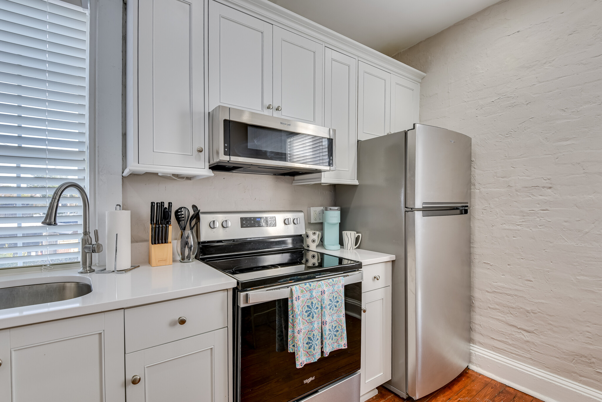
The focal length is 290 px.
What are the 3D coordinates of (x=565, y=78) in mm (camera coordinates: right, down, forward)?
(1686, -779, 1835)

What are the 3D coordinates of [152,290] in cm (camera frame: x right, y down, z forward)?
(-59, 36, 114)

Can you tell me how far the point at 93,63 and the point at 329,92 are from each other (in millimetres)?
1407

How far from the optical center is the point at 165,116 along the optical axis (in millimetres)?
1468

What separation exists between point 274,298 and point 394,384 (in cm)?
121

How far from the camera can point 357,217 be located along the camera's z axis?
224 cm

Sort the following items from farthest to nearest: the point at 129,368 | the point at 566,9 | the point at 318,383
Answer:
the point at 566,9, the point at 318,383, the point at 129,368

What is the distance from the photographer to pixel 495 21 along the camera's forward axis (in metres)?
2.17

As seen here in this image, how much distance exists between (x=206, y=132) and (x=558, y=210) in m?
2.23

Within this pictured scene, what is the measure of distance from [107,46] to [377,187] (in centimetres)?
182

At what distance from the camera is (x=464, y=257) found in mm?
2145

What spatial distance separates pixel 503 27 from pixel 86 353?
3095 millimetres

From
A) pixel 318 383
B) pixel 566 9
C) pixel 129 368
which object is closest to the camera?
pixel 129 368

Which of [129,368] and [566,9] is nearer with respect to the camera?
[129,368]

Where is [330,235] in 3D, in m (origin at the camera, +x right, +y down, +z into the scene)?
(0.22, 0.26, 2.21)

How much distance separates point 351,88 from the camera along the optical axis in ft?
7.14

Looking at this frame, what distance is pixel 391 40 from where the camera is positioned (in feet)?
8.71

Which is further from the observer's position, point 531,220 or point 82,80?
point 531,220

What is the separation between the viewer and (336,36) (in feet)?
6.66

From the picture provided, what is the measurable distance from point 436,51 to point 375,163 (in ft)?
4.37

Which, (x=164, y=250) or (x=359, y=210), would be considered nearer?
(x=164, y=250)

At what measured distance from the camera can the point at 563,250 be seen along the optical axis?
71.6 inches

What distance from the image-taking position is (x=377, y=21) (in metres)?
2.35
